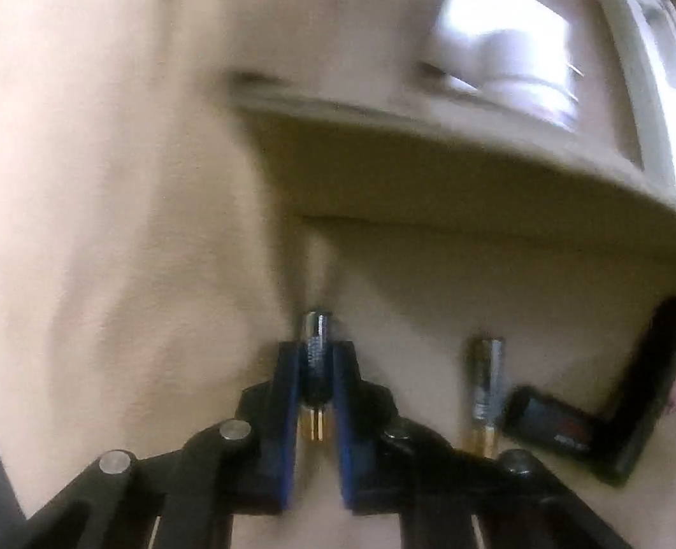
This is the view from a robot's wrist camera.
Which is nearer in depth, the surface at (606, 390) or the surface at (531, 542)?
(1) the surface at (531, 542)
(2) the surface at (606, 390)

(1) the surface at (531, 542)

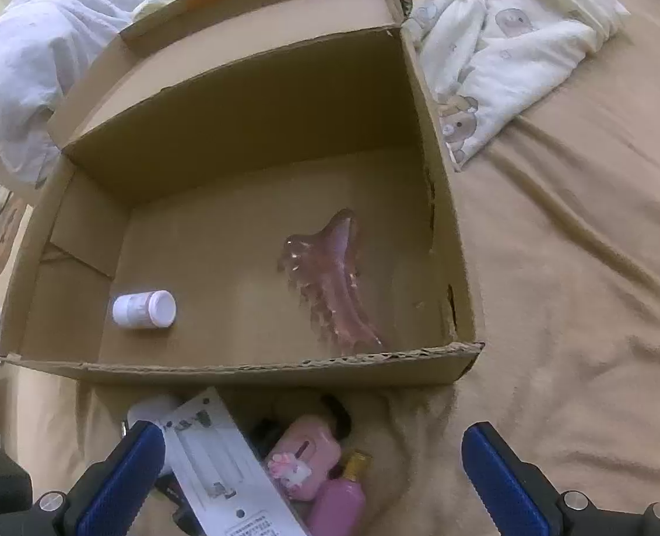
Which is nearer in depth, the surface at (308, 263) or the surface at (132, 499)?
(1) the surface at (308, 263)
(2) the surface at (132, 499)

(2) the surface at (132, 499)

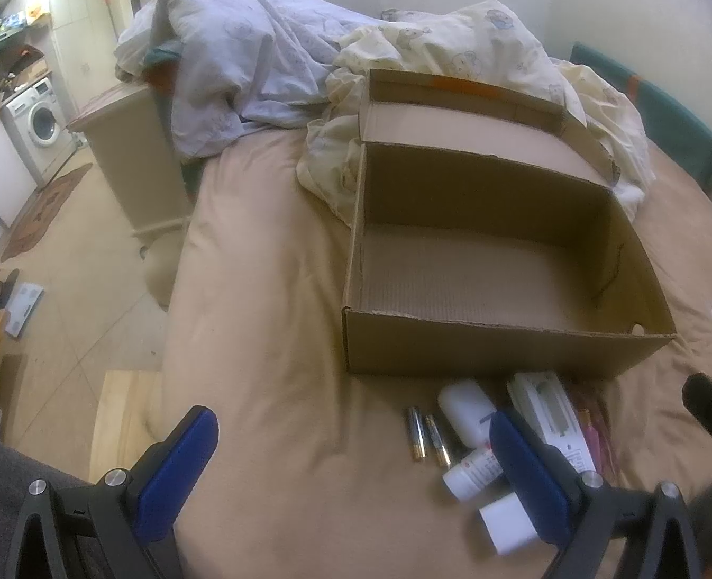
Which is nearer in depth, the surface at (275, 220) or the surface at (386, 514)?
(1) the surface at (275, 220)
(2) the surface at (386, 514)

(2) the surface at (386, 514)

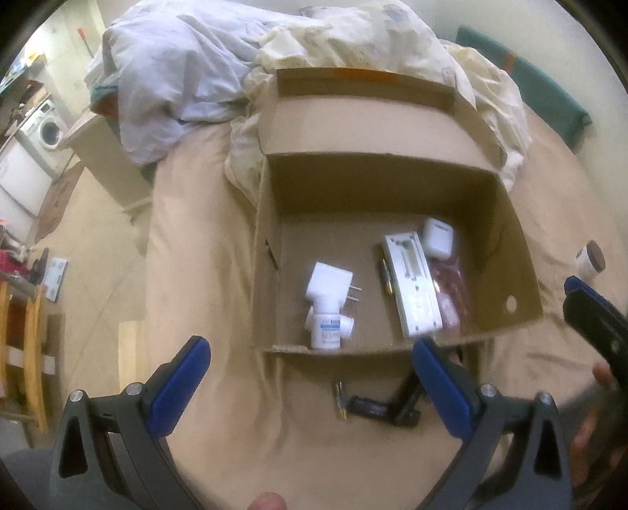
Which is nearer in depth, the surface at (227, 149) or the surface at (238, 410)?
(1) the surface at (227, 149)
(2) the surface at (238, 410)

(2) the surface at (238, 410)

